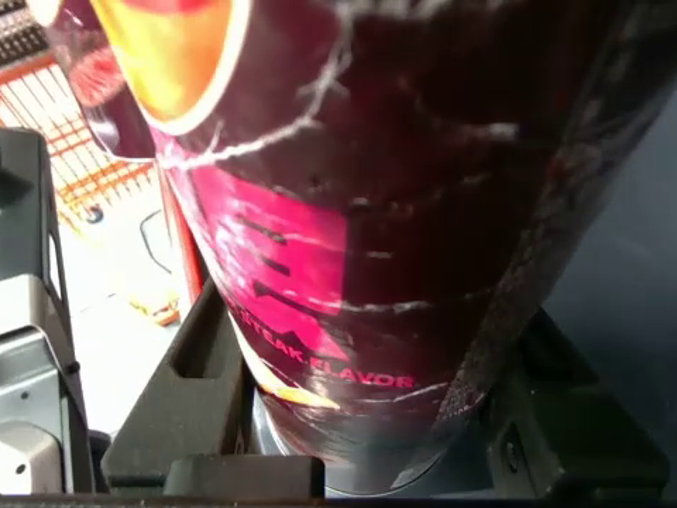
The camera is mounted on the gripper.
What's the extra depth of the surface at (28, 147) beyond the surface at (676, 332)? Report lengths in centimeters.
25 centimeters

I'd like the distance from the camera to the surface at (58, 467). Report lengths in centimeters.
30 centimeters

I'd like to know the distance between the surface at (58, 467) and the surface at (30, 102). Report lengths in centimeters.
56 centimeters

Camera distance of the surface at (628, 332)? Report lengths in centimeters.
19 centimeters

